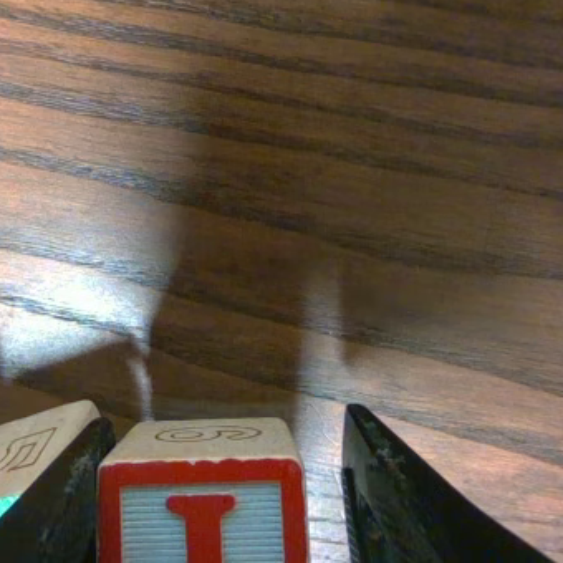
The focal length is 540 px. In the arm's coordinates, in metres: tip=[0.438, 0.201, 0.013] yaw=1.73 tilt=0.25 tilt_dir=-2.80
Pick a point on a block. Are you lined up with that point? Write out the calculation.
Block: at (201, 489)
Spot straight below the gripper: (215, 459)
Error right in the image ≈ -0.001 m
Error up in the image ≈ 0.007 m (as if seen from straight overhead; perspective puts the point's pixel below the landing spot)
Image right, in the arm's axes = (cos(yaw), sin(yaw)) = (cos(1.73), sin(1.73)) = (-0.159, 0.987)
Image up, in the arm's axes = (-sin(yaw), cos(yaw)) = (-0.987, -0.159)
Move = error right × image right + error up × image up = -0.001 × (-0.159, 0.987) + 0.007 × (-0.987, -0.159) = (-0.007, -0.002) m
Goal = tip + move = (0.438, 0.201) + (-0.007, -0.002) = (0.431, 0.199) m
Length of the move = √((-0.007)² + (-0.002)²) = 0.007 m
Lined up (within 0.02 m)? 0.007 < 0.02, so yes
